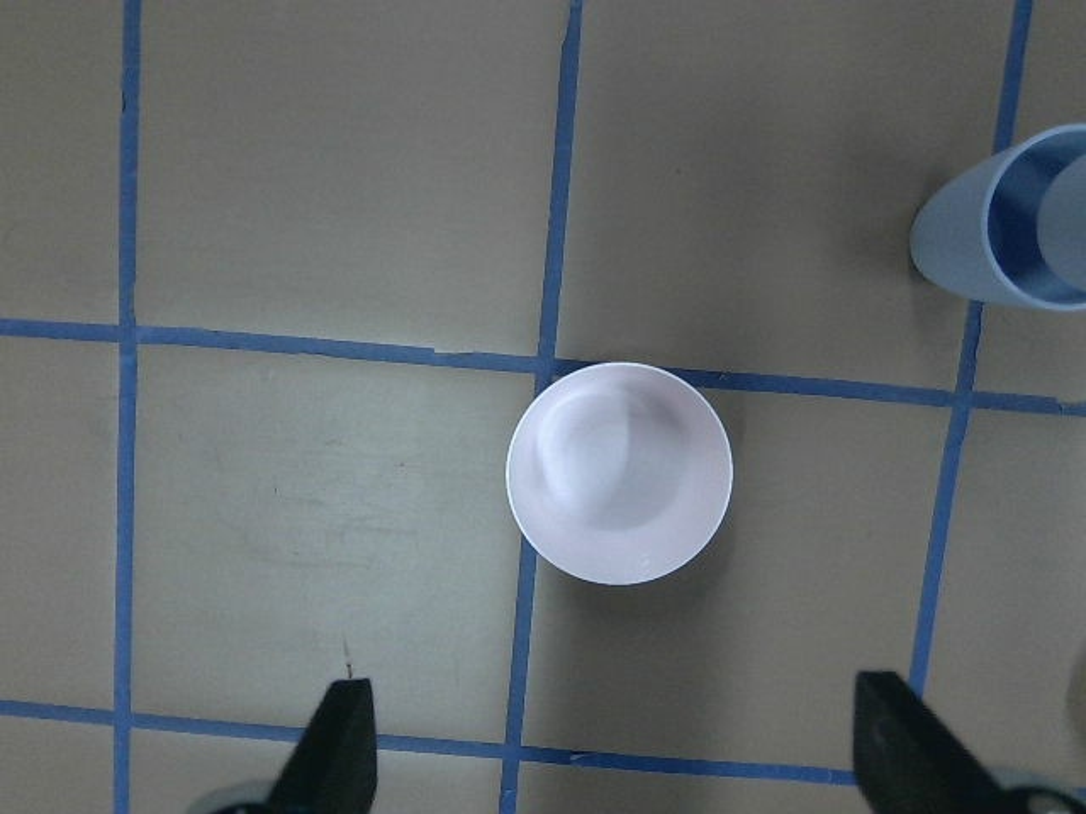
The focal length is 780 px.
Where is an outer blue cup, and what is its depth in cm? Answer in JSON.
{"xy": [974, 245], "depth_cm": 34.6}
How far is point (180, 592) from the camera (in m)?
0.470
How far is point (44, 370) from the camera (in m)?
0.453
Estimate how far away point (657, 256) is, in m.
0.440
